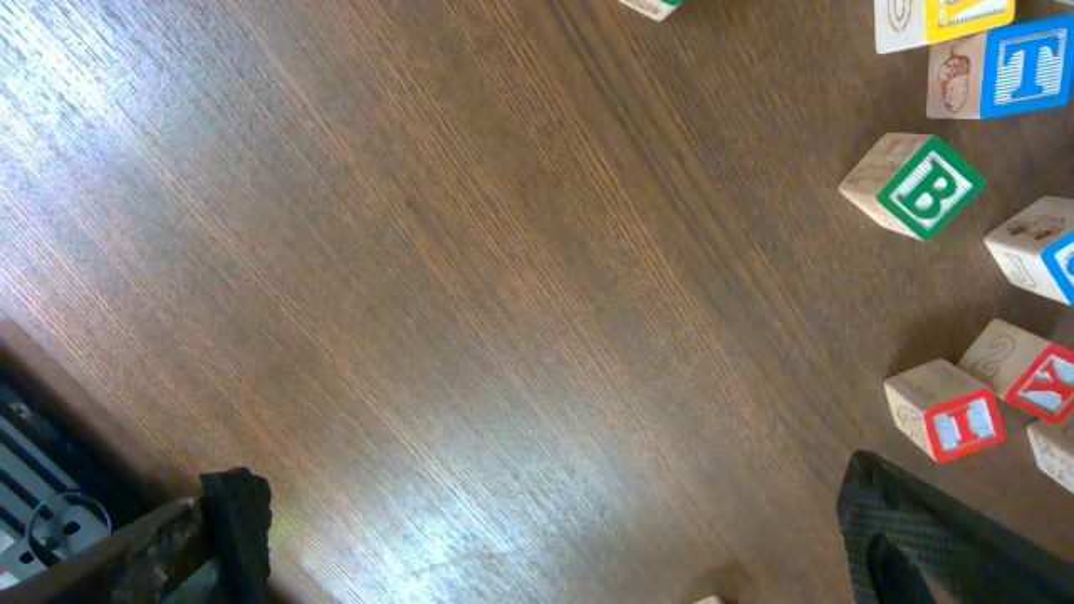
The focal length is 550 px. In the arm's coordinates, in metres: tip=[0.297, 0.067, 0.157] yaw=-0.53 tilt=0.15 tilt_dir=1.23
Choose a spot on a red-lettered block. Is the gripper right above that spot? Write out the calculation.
Red-lettered block: pixel (1012, 359)
Spot straight below the gripper: (547, 267)
Error right in the picture ≈ 0.208 m
Error up in the picture ≈ -0.034 m
Picture right, in the arm's axes = (cos(yaw), sin(yaw)) = (cos(-0.53), sin(-0.53)) = (0.863, -0.506)
Picture up, in the arm's axes = (-sin(yaw), cos(yaw)) = (0.506, 0.863)
Move = error right × picture right + error up × picture up = 0.208 × (0.863, -0.506) + (-0.034) × (0.506, 0.863) = (0.162, -0.135) m
Target = tip + move = (0.297, 0.067) + (0.162, -0.135) = (0.459, -0.068) m
Distance to move = √(0.162² + (-0.135)²) = 0.211 m
Lined up (within 0.02 m)? 0.211 ≥ 0.02, so no
